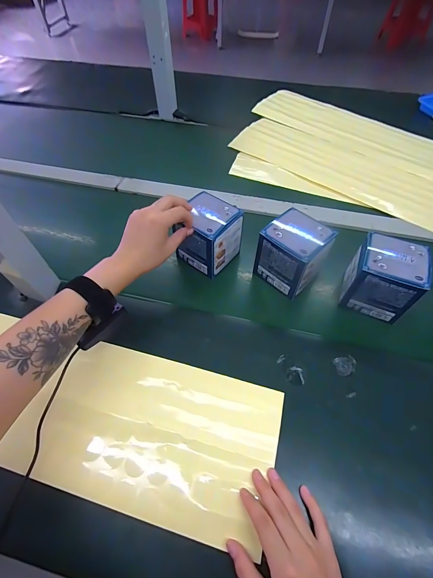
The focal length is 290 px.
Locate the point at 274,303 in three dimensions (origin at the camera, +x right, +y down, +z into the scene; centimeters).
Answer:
(11.2, 2.9, 55.1)

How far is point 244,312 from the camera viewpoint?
21.86 inches

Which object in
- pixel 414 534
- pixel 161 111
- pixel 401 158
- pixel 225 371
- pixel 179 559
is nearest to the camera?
pixel 414 534

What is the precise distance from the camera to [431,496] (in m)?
0.305

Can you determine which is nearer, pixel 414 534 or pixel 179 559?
pixel 414 534

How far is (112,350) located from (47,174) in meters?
0.391

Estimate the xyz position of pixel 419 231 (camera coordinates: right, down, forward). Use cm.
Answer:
(38.4, -10.8, 54.1)

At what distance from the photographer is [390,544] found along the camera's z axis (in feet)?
0.915

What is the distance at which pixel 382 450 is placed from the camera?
0.332 metres

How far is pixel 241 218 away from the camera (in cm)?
44.1

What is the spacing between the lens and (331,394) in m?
0.368

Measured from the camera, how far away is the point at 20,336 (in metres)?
0.263

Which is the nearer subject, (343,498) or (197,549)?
(343,498)

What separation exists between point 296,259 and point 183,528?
1.092 feet

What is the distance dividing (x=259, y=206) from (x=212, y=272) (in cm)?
20.0

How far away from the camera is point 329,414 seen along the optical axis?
356 mm

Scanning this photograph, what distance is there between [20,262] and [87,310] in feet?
0.507

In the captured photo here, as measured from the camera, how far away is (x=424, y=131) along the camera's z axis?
0.798 metres

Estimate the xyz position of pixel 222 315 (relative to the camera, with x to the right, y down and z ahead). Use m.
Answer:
(0.011, 0.050, 0.551)

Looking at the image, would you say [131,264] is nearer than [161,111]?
Yes

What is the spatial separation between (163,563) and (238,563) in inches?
7.27

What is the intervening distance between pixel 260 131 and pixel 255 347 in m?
0.526

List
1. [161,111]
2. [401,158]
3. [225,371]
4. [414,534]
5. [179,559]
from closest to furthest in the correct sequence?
[414,534] → [179,559] → [225,371] → [401,158] → [161,111]
